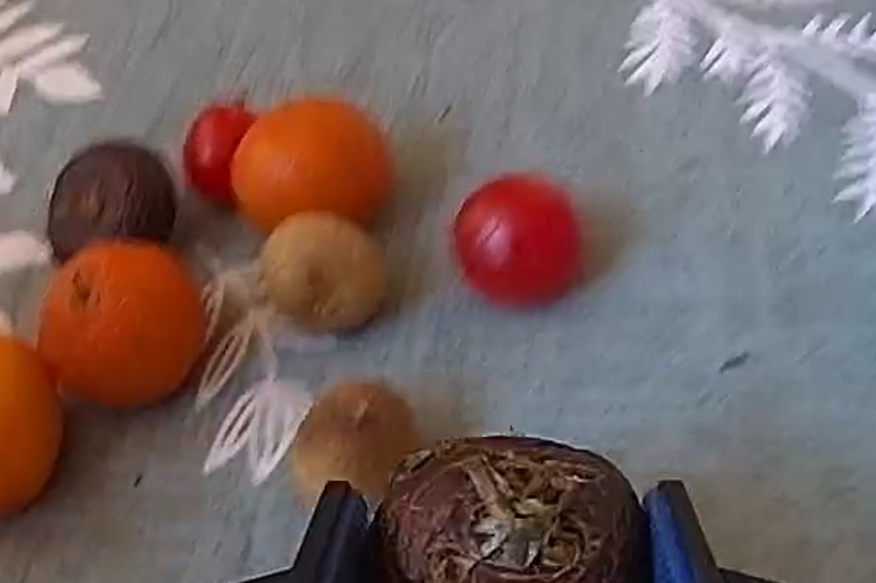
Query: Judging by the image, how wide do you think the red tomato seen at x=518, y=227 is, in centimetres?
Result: 2.7
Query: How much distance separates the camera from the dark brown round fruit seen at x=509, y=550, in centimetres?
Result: 10.5
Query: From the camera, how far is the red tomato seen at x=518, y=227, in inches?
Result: 7.5
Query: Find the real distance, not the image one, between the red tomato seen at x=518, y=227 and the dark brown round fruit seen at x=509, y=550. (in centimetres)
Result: 9.6
